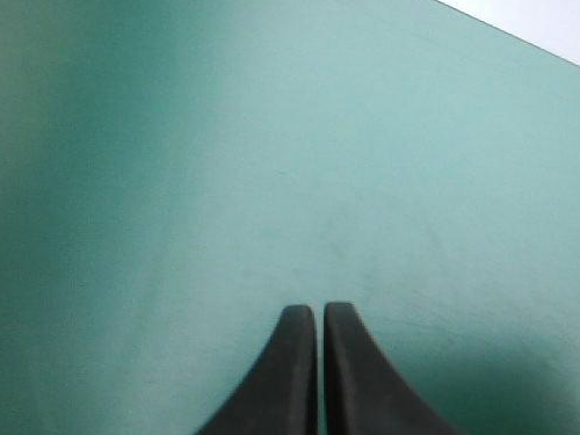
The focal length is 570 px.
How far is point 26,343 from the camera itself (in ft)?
1.108

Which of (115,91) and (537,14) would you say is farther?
(537,14)

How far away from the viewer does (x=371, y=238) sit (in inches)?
17.52

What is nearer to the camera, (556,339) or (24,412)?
(24,412)

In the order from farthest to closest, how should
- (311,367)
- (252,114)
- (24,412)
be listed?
(252,114), (24,412), (311,367)

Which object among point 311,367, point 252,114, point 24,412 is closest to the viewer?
point 311,367

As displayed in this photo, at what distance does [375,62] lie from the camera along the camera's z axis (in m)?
0.505

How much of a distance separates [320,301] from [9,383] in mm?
197

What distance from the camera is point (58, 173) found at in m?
0.375

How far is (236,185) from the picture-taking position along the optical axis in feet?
1.369

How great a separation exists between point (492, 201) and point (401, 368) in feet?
0.581

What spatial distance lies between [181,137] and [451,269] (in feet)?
0.776

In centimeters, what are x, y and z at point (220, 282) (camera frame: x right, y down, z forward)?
(-4.6, 4.4, 39.0)

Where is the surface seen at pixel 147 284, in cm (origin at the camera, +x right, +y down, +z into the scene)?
(-9.0, 4.3, 37.3)

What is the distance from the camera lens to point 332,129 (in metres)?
0.464

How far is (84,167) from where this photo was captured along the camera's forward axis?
15.04 inches

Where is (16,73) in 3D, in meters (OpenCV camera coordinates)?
(-0.180, -0.096, 0.387)

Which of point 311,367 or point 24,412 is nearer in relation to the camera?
point 311,367

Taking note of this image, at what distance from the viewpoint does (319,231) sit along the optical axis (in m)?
0.430

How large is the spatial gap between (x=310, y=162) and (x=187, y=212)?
10.7 centimetres

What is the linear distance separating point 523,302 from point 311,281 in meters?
0.192

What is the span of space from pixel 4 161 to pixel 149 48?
0.133m

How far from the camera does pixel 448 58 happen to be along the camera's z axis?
538 mm
